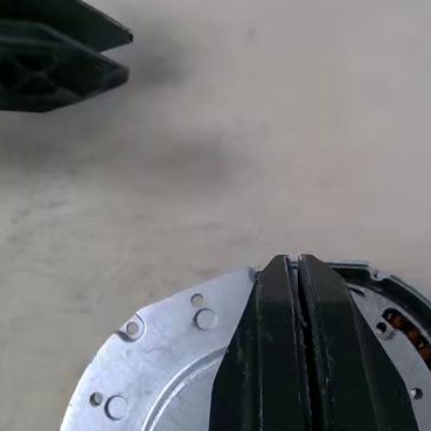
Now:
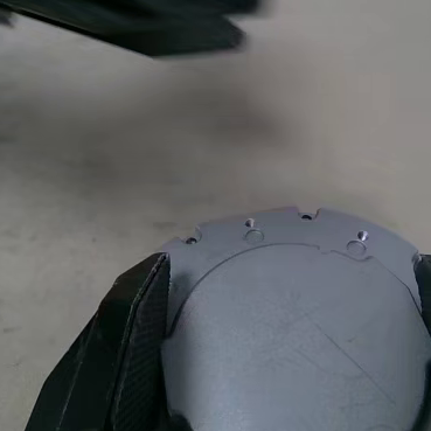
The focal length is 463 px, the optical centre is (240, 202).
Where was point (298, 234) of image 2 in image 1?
moved
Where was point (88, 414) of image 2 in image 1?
on the gripper
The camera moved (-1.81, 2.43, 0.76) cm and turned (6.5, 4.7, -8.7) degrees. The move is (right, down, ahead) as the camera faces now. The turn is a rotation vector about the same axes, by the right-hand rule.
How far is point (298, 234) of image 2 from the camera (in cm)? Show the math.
Match in image 1: it moved, so can't triangulate
Estimated depth ≈ 11.2 cm
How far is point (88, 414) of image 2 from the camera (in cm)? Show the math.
Match in image 1: it moves with the camera, so can't triangulate
Estimated depth ≈ 6.3 cm
